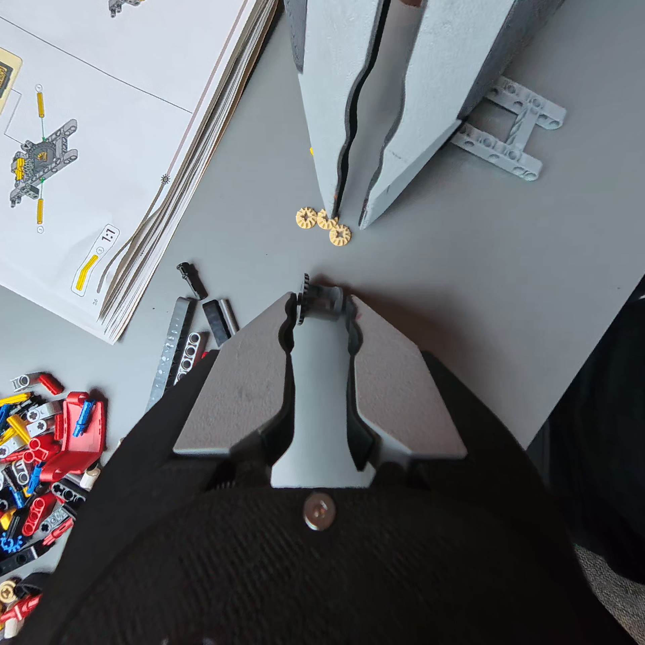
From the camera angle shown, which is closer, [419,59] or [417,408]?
[417,408]

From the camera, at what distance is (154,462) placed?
0.061 meters

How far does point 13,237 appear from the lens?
0.172 meters

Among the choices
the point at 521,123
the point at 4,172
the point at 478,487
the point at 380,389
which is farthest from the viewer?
the point at 4,172

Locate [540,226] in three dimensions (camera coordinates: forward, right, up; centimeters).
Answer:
(15.8, 12.7, 5.6)

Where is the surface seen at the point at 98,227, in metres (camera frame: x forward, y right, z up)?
(0.166, -0.137, 0.058)

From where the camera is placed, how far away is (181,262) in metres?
0.169

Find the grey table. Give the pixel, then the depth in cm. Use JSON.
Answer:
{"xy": [454, 279], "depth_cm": 16.1}

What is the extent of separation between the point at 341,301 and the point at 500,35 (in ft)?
0.352

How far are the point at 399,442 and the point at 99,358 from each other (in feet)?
0.626

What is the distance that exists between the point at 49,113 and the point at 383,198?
21.8cm

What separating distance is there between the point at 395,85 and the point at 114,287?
0.691 feet

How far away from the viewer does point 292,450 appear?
0.537ft

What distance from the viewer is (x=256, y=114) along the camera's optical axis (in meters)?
0.169

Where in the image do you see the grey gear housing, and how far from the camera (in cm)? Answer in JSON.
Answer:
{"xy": [323, 300], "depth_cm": 14.3}

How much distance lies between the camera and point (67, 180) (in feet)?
0.557

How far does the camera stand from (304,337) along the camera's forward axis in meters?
0.165

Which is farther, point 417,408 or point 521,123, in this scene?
point 521,123

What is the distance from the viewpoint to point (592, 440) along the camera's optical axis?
218 mm
